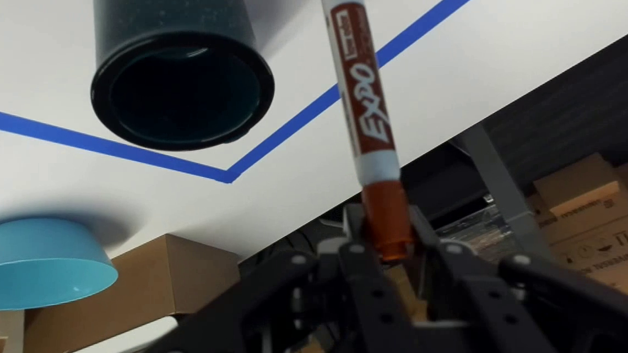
1. Which lies at a shorter distance from the camera: the surface at (384, 302) or the light-blue bowl @ (38, 240)?
The surface at (384, 302)
2. So which is further, the surface at (264, 44) or the surface at (407, 261)?
The surface at (264, 44)
3. Who is nearer to the camera, the surface at (258, 37) or the surface at (620, 180)?
The surface at (258, 37)
4. I want the one farther from the camera, the surface at (570, 172) or the surface at (72, 203).
The surface at (570, 172)
